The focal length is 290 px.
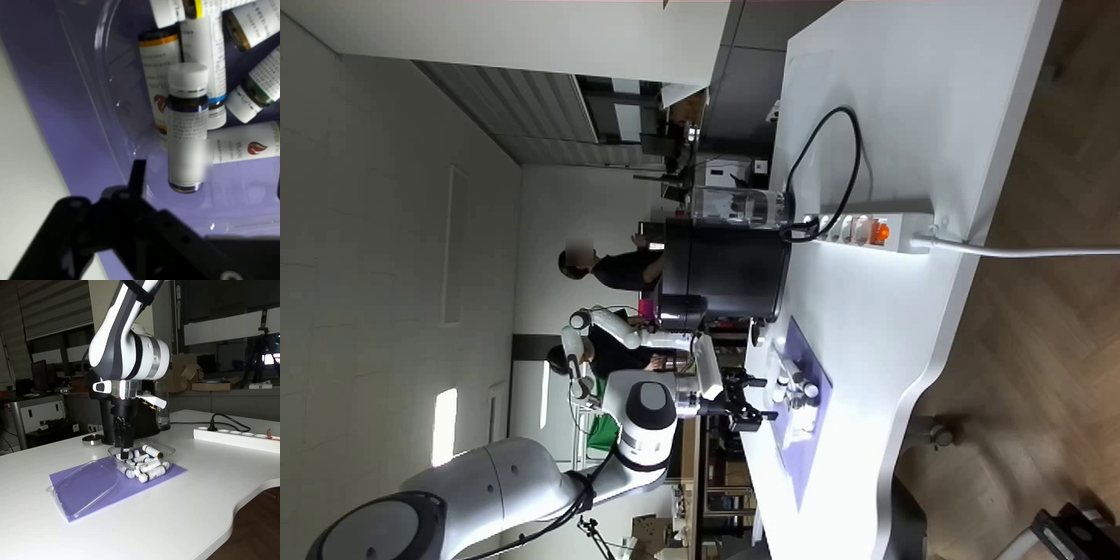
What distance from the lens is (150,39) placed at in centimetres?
16.1

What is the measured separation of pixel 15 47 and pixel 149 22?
9.3cm

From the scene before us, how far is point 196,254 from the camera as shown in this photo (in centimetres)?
7.7

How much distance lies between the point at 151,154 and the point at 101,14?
4.12 inches

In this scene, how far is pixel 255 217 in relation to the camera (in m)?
0.237

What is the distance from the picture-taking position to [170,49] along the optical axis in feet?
0.521

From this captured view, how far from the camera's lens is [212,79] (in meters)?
0.160

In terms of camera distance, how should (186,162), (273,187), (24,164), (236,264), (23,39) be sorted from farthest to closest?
1. (24,164)
2. (273,187)
3. (23,39)
4. (186,162)
5. (236,264)

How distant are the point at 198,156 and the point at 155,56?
6.5cm

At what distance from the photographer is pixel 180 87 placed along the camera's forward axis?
15.1 cm

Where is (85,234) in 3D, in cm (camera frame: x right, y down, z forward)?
(-2.0, 3.5, 10.8)

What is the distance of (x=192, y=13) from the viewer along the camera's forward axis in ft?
0.431

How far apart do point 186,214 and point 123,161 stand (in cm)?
7.4

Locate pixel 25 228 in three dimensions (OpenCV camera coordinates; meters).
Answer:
(-0.111, 0.087, 0.288)

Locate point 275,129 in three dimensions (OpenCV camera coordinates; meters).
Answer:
(0.088, -0.007, 0.179)

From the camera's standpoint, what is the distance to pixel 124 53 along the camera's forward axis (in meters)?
0.189

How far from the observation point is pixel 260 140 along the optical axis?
18.0 centimetres

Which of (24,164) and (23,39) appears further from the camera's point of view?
(24,164)

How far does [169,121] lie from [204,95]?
2.6 cm

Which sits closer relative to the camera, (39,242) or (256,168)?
(39,242)

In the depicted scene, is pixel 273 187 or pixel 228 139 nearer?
pixel 228 139

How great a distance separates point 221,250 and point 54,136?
17.5cm

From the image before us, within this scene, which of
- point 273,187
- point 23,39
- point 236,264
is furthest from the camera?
point 273,187
